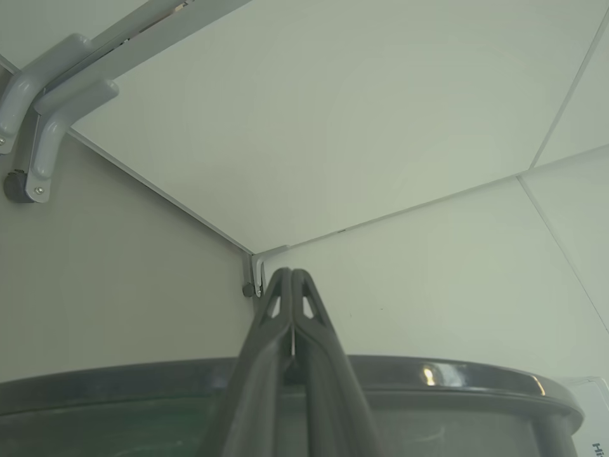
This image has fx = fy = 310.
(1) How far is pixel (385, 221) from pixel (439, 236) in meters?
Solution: 0.192
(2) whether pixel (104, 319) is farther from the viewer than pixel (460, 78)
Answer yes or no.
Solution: No.
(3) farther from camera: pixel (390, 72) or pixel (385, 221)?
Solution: pixel (385, 221)
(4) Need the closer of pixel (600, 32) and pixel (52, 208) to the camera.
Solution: pixel (52, 208)
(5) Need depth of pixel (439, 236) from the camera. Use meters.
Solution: 1.090
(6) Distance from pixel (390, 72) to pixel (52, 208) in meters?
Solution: 0.742
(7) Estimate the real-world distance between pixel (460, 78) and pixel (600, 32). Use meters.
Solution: 0.312
